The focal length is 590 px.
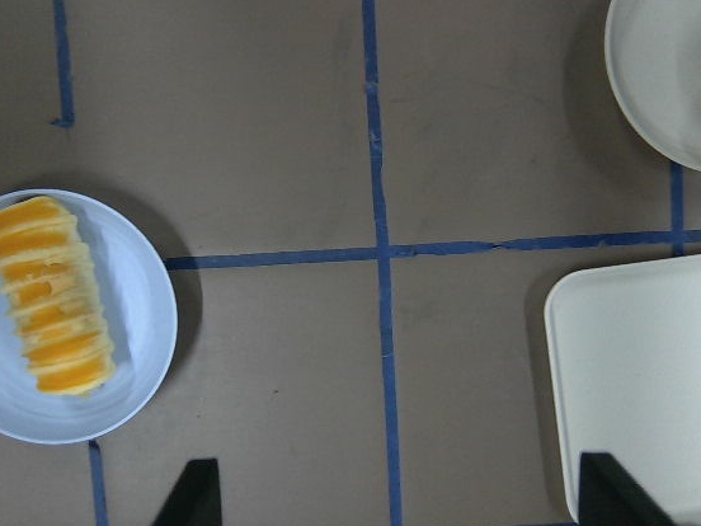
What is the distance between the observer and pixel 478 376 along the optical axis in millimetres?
483

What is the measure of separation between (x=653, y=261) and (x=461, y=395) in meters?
0.189

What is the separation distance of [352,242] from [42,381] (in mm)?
258

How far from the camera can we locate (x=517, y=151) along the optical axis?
1.533ft

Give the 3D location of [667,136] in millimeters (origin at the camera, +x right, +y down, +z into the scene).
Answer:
(250, -100, 457)

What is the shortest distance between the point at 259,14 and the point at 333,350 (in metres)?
0.275

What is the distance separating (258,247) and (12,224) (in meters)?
0.181

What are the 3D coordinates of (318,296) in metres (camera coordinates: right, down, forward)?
(-0.026, 0.027, 0.479)

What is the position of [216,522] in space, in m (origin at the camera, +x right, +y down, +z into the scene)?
(-0.033, 0.063, 0.145)

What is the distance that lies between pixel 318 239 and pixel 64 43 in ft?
0.836

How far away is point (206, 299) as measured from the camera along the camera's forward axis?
0.481m

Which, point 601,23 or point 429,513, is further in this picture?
point 429,513

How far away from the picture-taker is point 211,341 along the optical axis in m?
0.484

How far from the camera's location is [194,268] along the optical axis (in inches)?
18.85

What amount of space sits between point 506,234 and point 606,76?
0.148 m

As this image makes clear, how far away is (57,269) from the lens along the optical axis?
1.438ft

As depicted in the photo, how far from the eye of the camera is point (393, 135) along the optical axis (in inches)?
18.40

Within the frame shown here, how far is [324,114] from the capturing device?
0.467 m

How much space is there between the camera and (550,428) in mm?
486
